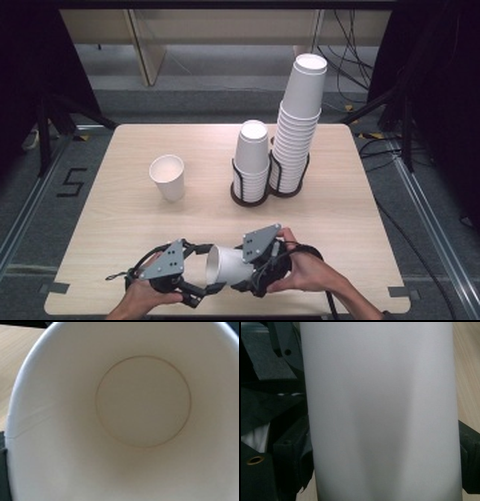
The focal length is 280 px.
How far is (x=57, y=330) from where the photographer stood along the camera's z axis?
8.0 centimetres

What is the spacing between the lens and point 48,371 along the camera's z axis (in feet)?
0.287

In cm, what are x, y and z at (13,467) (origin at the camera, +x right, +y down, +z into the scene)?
(-3.3, 1.8, 8.5)

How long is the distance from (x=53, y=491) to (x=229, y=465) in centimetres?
5.7

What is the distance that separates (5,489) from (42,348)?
44 millimetres

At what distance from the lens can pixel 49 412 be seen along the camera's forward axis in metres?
0.095

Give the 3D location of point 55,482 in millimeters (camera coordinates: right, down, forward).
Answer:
(-23, 25, 96)

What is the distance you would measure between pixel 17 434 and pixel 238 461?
0.215 ft

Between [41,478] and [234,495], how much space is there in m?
0.060

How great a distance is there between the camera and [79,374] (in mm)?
99

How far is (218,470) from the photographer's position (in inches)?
3.53

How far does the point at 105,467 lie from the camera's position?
11.8 cm

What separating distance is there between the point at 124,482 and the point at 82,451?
2.2cm

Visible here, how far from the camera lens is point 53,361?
8.7 centimetres

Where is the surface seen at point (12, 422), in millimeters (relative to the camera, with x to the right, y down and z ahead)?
(-33, 3, 83)

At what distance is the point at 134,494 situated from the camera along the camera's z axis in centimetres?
11.0

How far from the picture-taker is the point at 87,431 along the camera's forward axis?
117mm

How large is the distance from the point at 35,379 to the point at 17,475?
0.030 meters
